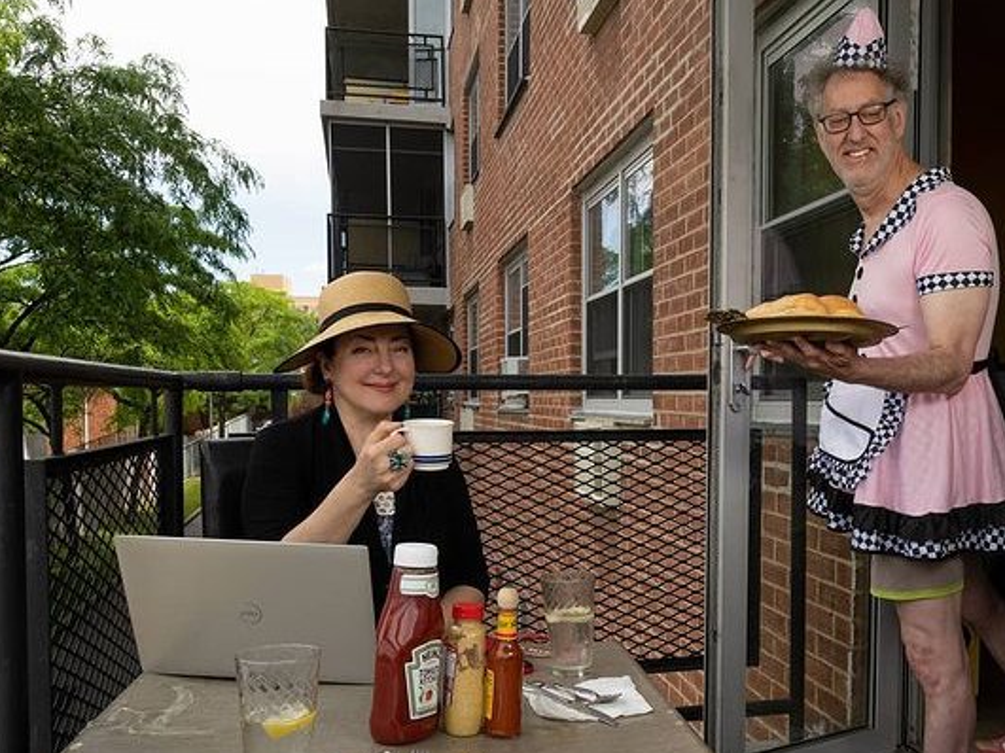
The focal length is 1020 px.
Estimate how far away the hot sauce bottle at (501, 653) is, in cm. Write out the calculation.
Edge pixels: (508, 586), (502, 738)
Physical size parallel to the image plane ≈ 20.7 cm
Size in pixels = √((508 - 502)² + (738 - 586)²) = 152 px
Depth = focal length × physical size / size in pixels = 1020 × 20.7 / 152 = 138.9 cm
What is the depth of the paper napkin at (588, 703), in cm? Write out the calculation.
Edge pixels: (526, 704), (646, 698)
Physical size parallel to the image plane ≈ 17.7 cm
Size in pixels = √((646 - 526)² + (704 - 698)²) = 120 px
Depth = focal length × physical size / size in pixels = 1020 × 17.7 / 120 = 150.4 cm
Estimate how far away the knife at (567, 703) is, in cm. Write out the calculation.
Edge pixels: (531, 682), (614, 725)
Physical size parallel to the image plane ≈ 13.8 cm
Size in pixels = √((614 - 531)² + (725 - 682)²) = 93 px
Depth = focal length × physical size / size in pixels = 1020 × 13.8 / 93 = 151.4 cm
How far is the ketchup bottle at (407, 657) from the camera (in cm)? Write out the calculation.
Edge pixels: (420, 542), (403, 745)
Physical size parallel to the image plane ≈ 26.5 cm
Size in pixels = √((420 - 403)² + (745 - 542)²) = 204 px
Depth = focal length × physical size / size in pixels = 1020 × 26.5 / 204 = 132.5 cm
